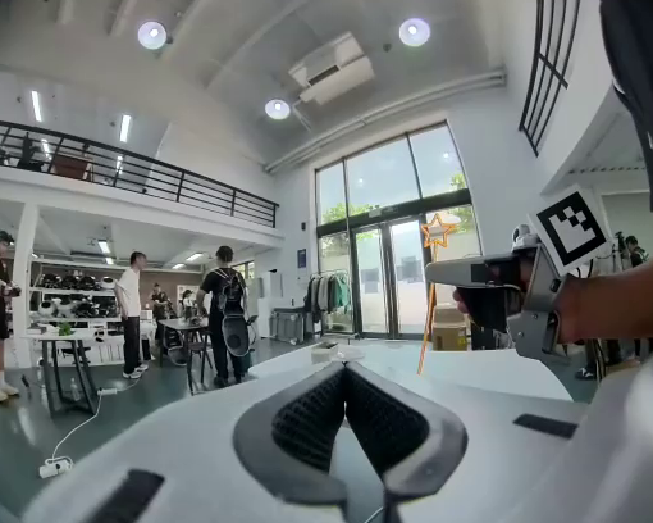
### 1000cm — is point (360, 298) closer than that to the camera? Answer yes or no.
Yes.

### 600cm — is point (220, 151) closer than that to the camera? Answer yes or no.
Yes.

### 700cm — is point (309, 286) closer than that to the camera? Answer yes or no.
Yes.

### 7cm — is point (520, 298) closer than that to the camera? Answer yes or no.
No.

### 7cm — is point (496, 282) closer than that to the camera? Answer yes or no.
No.

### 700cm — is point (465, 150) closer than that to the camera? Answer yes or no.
Yes.

